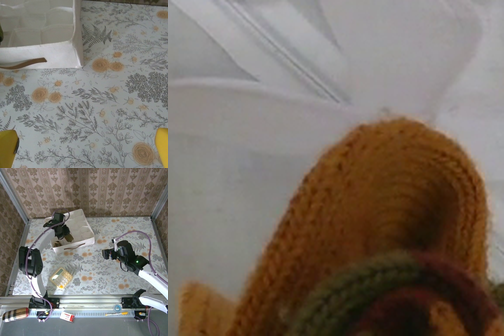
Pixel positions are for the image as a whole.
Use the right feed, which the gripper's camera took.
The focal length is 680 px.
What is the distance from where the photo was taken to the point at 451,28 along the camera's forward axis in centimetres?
16.0

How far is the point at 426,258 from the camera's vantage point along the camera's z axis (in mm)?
72

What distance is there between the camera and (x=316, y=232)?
0.258 ft

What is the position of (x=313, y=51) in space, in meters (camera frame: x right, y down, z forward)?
(-0.007, -0.038, 0.223)

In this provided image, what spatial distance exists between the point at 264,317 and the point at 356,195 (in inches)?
0.71

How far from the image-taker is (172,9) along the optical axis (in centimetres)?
21.3

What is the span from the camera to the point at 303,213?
0.08 meters

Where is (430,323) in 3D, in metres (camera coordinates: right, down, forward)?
(0.010, 0.016, 0.071)

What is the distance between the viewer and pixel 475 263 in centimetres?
8.3

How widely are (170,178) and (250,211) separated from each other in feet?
0.09

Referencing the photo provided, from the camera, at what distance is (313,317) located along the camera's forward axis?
70 millimetres

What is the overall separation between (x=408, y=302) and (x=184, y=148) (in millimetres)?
157

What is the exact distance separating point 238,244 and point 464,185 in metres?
0.15

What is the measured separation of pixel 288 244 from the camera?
3.08 inches
